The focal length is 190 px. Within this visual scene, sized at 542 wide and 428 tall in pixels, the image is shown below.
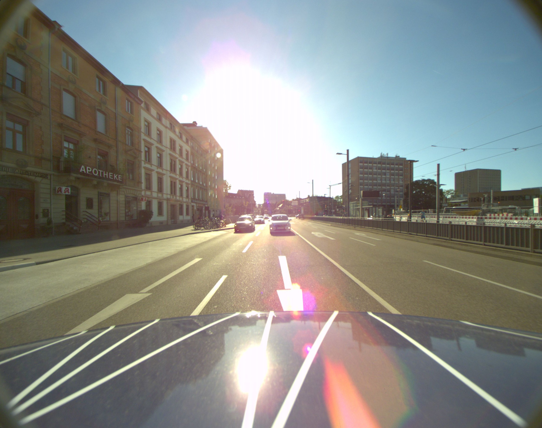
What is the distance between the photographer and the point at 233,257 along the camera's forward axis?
7504 millimetres

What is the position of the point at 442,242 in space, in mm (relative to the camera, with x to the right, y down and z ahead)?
(8354, 1305, 9318)

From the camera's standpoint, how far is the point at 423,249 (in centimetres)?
894

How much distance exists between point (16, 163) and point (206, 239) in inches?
483

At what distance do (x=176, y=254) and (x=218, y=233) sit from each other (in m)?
8.74

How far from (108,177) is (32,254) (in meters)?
11.0

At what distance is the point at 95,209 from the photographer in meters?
17.0

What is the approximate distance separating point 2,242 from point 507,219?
39468mm

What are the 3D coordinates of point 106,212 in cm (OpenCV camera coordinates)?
(-1603, -33, 1844)

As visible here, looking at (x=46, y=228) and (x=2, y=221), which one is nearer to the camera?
(x=2, y=221)

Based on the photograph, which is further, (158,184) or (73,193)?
(158,184)

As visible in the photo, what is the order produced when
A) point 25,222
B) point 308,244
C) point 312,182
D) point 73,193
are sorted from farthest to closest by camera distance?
point 312,182
point 73,193
point 25,222
point 308,244

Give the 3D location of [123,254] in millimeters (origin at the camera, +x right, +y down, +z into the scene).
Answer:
(-6351, 1634, 8140)

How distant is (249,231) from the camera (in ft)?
60.5

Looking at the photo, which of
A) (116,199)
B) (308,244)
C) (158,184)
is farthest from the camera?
(158,184)

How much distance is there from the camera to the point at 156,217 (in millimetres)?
25890

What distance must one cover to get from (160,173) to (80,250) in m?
20.8

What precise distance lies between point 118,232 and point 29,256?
34.6 ft

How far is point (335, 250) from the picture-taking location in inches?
326

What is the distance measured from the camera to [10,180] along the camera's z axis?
11679 mm

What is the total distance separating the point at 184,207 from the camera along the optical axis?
34.1 meters

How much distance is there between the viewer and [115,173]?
60.2 feet

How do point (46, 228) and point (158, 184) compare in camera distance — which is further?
point (158, 184)
